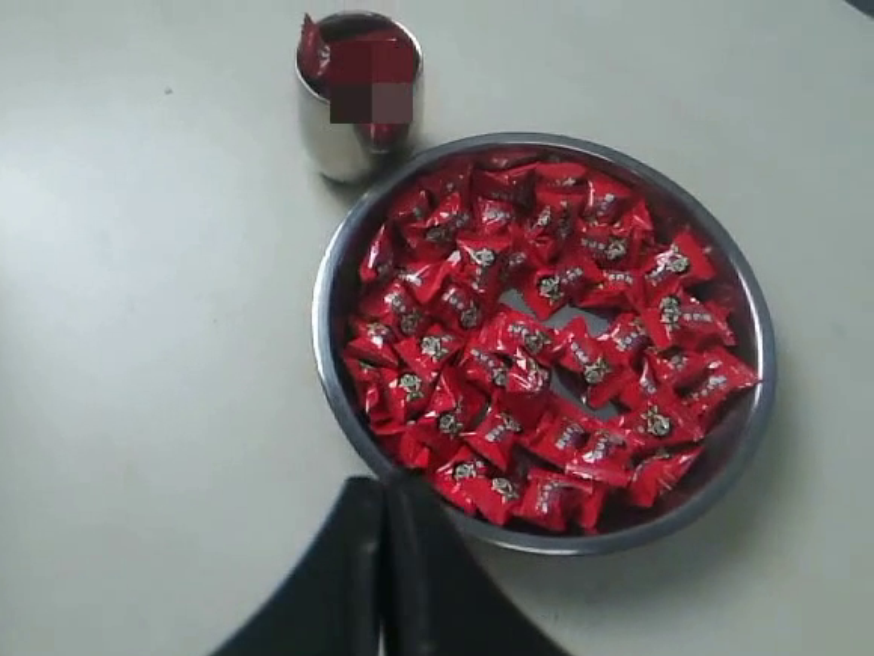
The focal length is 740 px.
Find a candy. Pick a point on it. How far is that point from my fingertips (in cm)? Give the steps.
Where the fingertips would meet: at (385, 527), depth ≈ 12.0 cm
Candy: at (678, 320), depth ≈ 38.9 cm
Ahead = object depth - fingertip depth = 38.9 - 12.0 = 26.9 cm
Right of the fingertips ≈ 15.2 cm
Down from the fingertips ≈ -3.7 cm
Total distance = √(ahead² + right² + down²) = √(26.9² + 15.2² + (-3.7)²) = 31.1 cm
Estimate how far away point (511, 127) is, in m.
0.474
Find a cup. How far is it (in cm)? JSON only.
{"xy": [347, 154], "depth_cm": 40.7}
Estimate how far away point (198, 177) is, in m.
0.449
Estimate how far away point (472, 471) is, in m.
0.364
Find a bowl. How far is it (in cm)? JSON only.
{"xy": [731, 444], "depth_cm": 35.8}
